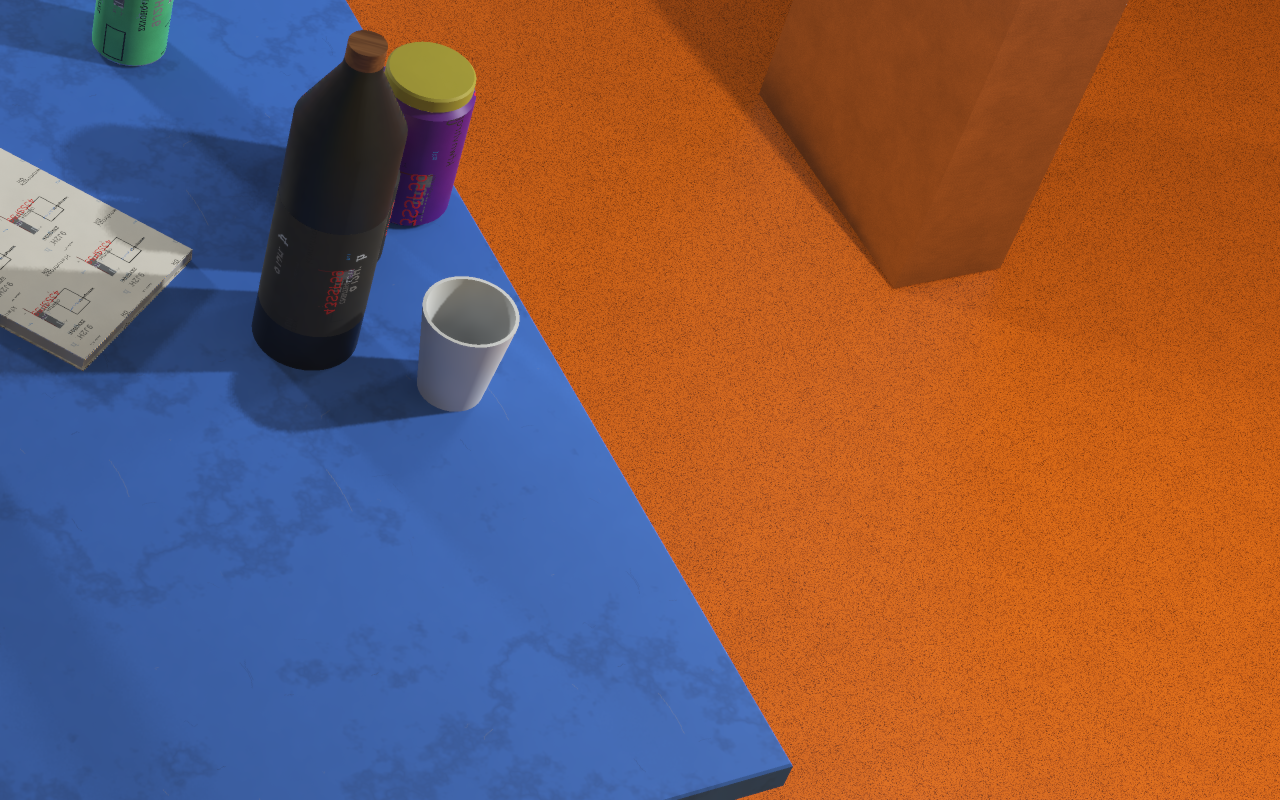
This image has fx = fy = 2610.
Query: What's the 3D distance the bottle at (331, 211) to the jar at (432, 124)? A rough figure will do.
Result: 0.2 m
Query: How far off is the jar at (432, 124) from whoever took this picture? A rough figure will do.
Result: 2.2 m
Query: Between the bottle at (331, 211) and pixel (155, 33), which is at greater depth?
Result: Pixel (155, 33)
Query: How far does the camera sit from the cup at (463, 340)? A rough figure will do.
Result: 2.2 m
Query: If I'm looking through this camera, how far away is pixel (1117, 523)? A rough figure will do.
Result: 3.3 m
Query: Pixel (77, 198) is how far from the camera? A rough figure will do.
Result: 2.2 m
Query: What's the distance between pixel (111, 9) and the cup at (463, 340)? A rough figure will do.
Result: 0.4 m
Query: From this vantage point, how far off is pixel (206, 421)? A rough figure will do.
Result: 2.1 m
